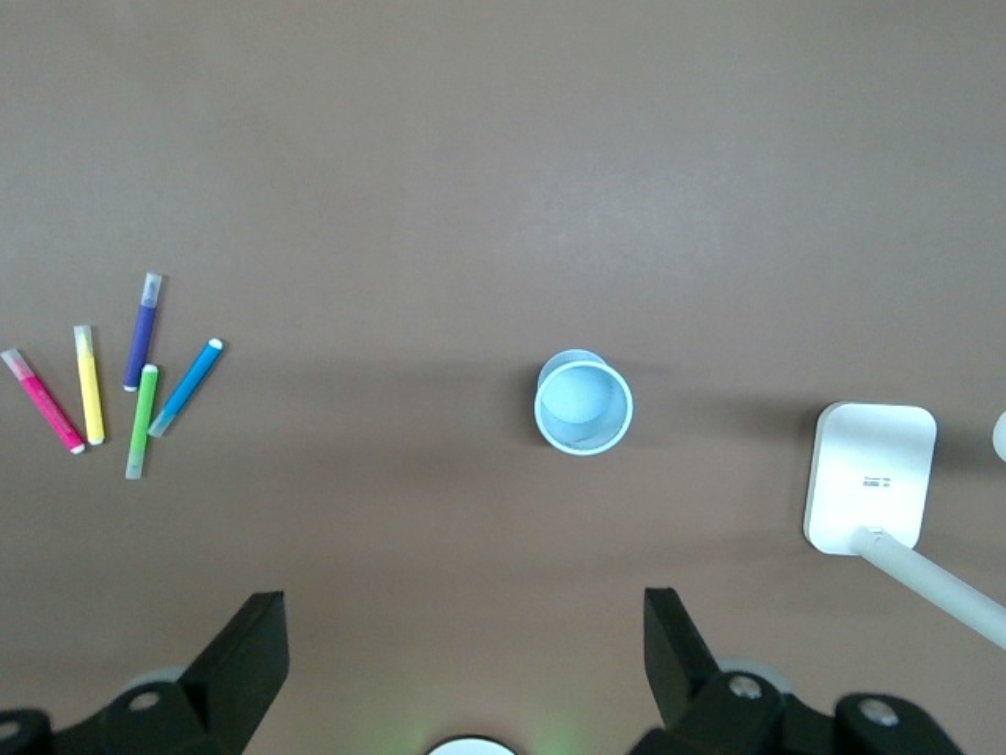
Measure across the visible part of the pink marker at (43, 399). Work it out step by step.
Physical size ~ 13.4 cm
Opposite edges: (8, 351), (81, 451)
Size in the image = sqrt((81 - 8)**2 + (451 - 351)**2) = 124 px
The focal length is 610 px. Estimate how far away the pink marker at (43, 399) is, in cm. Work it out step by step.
Distance = focal length * physical size / size in the image = 610 * 13.4 / 124 = 65.9 cm
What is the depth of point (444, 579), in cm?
69.3
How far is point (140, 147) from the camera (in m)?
0.632
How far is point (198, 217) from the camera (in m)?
0.641
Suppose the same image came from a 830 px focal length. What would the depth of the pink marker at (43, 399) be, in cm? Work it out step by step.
Distance = focal length * physical size / size in the image = 830 * 13.4 / 124 = 89.7 cm
